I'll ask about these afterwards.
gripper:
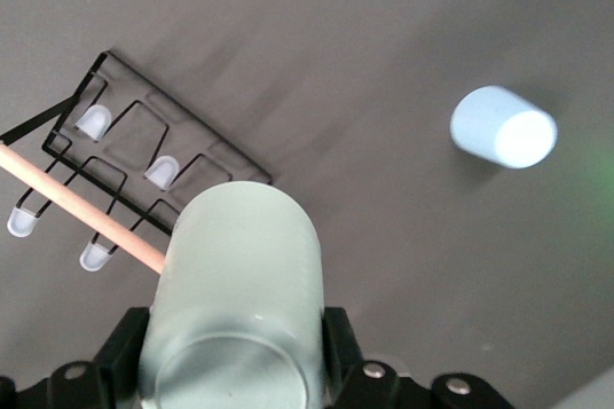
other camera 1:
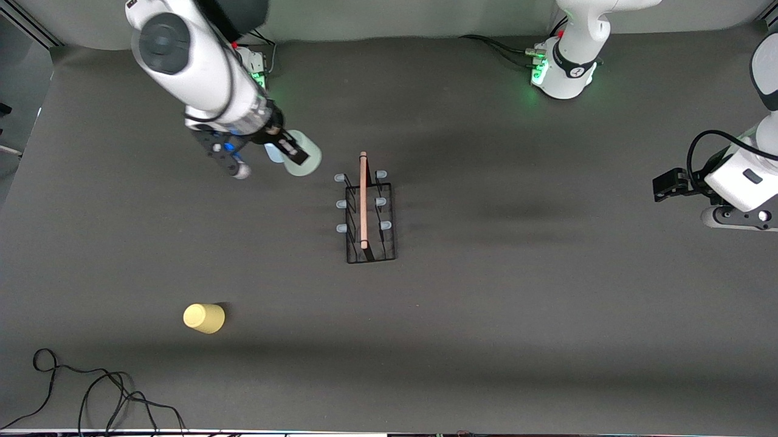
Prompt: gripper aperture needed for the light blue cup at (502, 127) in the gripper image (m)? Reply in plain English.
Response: Something like 0.068 m.

